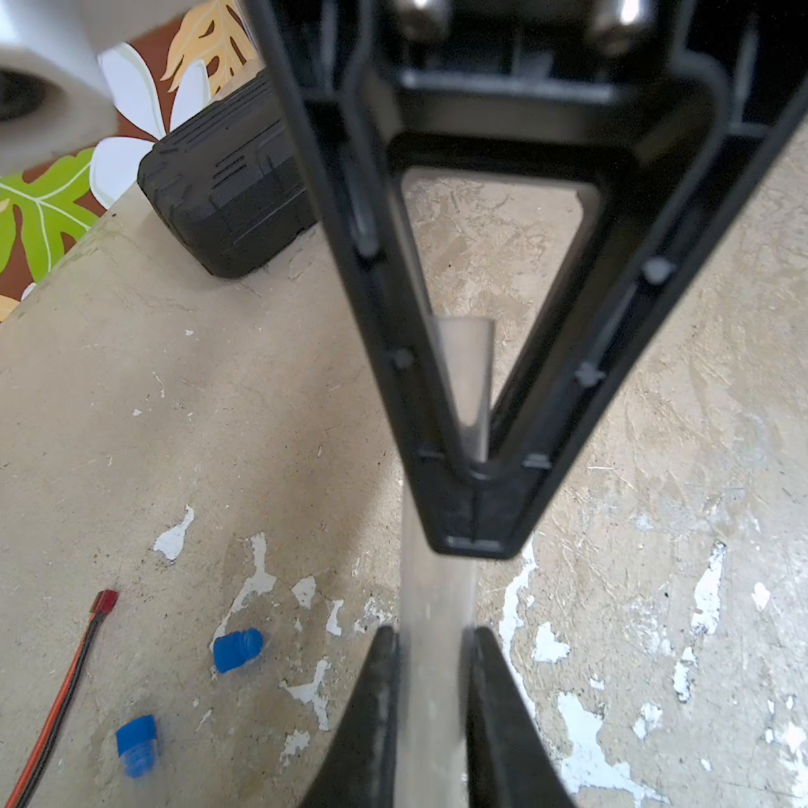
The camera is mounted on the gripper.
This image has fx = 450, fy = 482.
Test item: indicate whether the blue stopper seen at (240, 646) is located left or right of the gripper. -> left
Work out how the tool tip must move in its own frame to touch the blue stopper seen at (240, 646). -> 9.6 cm to the left; 11.8 cm down; 8.8 cm forward
